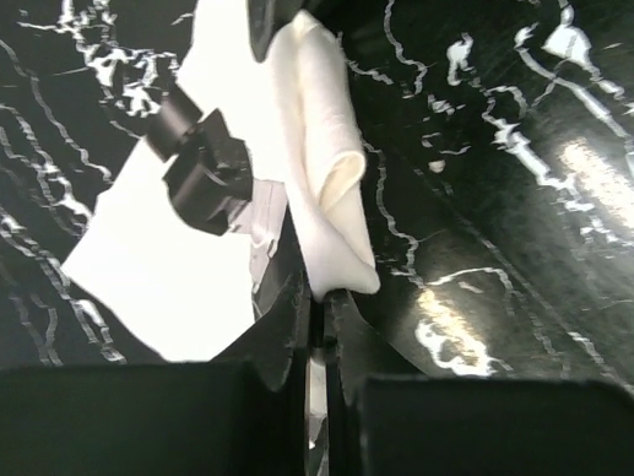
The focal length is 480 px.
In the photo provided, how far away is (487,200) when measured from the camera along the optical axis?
0.236 m

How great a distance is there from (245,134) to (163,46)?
91 mm

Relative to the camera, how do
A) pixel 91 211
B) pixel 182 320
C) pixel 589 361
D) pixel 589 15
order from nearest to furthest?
1. pixel 589 15
2. pixel 589 361
3. pixel 182 320
4. pixel 91 211

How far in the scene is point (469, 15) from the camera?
0.226 meters

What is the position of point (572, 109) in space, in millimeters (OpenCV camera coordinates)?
(117, -59, 215)

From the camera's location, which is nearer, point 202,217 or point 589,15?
point 589,15

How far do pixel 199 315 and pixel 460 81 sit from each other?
207 millimetres

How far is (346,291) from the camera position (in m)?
0.129

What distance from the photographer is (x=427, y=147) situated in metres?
0.244

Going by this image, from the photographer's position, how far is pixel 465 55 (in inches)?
9.05

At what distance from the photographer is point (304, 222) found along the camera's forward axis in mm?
125

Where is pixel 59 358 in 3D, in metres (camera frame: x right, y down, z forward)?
(-0.203, 0.095, 0.380)

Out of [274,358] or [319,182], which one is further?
[319,182]

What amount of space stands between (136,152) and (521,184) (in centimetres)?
23.7

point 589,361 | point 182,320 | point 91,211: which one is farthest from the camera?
point 91,211

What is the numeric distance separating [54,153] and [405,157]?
259mm

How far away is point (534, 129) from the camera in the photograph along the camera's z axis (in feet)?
0.730

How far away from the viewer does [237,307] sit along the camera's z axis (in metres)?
0.289

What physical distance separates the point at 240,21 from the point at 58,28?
0.520 feet

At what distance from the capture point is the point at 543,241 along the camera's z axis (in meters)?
0.228

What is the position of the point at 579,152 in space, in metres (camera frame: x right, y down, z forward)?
(0.121, -0.039, 0.217)

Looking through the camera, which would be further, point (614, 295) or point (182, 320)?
point (182, 320)
